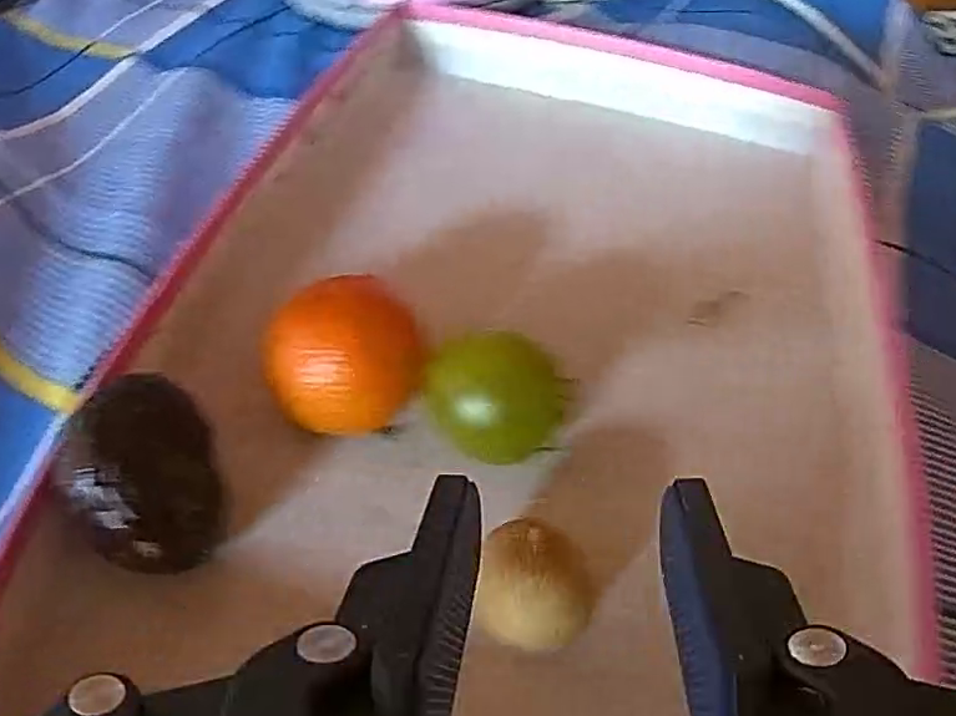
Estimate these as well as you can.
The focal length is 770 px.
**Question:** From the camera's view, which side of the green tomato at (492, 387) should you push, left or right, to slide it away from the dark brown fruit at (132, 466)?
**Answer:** Left.

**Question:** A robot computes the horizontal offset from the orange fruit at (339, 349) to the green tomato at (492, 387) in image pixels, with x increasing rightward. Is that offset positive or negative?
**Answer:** Positive.

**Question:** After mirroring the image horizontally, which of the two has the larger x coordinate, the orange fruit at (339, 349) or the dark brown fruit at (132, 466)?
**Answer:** The dark brown fruit.

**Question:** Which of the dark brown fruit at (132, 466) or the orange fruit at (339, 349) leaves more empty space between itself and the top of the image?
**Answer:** The dark brown fruit.

